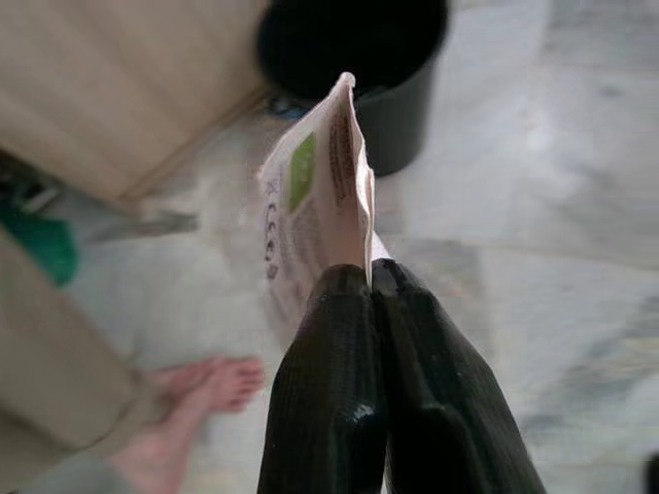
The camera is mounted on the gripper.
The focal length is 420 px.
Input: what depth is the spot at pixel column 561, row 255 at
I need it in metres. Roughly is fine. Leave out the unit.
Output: 0.75
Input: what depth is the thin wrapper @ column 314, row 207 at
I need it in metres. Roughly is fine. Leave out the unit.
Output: 0.14
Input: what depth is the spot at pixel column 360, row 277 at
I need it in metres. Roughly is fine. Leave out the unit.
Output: 0.08
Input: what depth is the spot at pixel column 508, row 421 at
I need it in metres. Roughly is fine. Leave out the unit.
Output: 0.06
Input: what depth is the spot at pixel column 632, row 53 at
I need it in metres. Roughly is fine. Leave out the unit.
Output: 0.83
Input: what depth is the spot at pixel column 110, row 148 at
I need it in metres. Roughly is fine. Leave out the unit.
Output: 0.81
